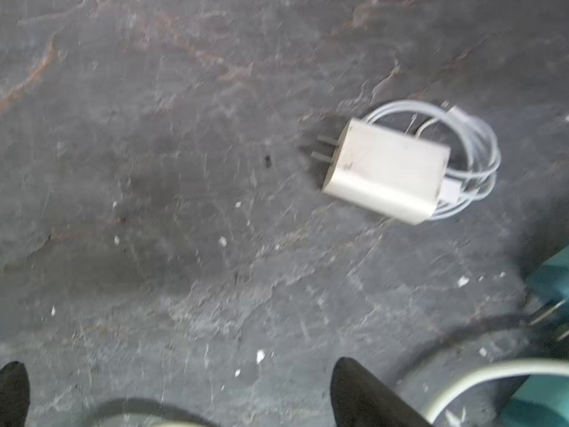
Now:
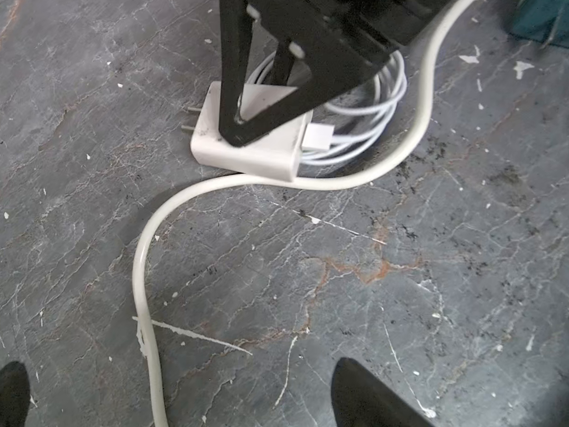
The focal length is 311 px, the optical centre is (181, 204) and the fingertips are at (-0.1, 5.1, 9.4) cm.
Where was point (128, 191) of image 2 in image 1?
[79, 380]
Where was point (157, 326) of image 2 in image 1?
out of view
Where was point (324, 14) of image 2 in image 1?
out of view
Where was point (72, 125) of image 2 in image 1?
[50, 259]
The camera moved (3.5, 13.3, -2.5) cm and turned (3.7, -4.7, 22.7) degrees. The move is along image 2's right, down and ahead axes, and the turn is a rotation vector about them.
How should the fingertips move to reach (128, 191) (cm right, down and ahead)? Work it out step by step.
Match in image 1: (79, 380)
Lens distortion: small
Corrected for the turn = (79, 380) rotated by (-3.7, 4.7, -22.7) degrees = (183, 426)
Parallax in y = 426 - 191 = 235 px
Pixels from centre = 426 - 204 = 222 px
Depth = (focal length * move down - pixels from centre * move ahead) / parallax = (311 * 13.3 - 222 * (-2.5)) / 235 = (4136.3 - (-555)) / 235 = 4691.3 / 235 = 20.0 cm
Right of the camera = (x - centre x) * depth / focal length = (128 - 181) * 20.0 / 311 = -3.4 cm
Down from the camera = (y - centre y) * depth / focal length = (191 - 204) * 20.0 / 311 = -0.8 cm
From the fingertips = (right, down, depth) - fingertips = (-3.4, -0.8, 20.0) - (-0.1, 5.1, 9.4) = (-3.3, -5.9, 10.6) cm
Would closing now pinch that exact spot? no
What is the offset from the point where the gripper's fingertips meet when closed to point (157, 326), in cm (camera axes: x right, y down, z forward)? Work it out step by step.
Match in image 1: out of view, so can't triangulate
Estimated depth ≈ 17.9 cm
Right of the camera ≈ -1.4 cm
Down from the camera ≈ 6.6 cm
From the fingertips = (right, down, depth) - fingertips = (-1.4, 6.6, 17.9) - (-0.1, 5.1, 9.4) = (-1.3, 1.5, 8.5) cm
Would closing now pinch that exact spot? no
